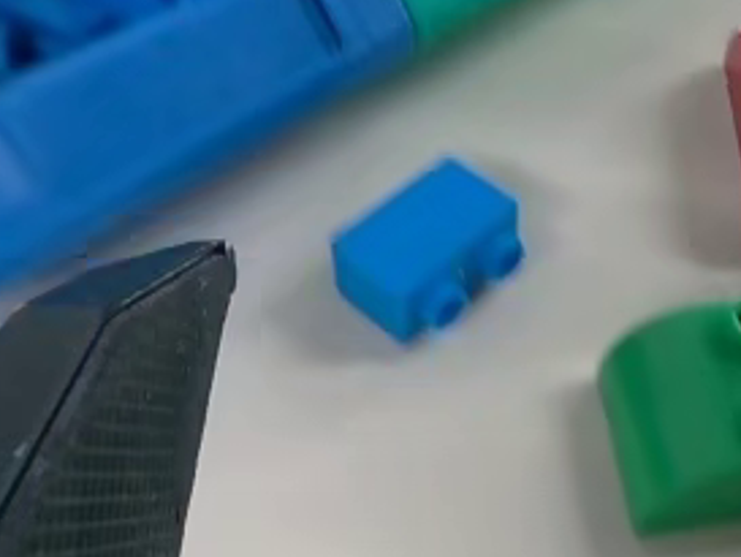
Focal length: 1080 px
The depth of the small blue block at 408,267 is 19.0 cm.
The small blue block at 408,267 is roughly 3.5 cm across.
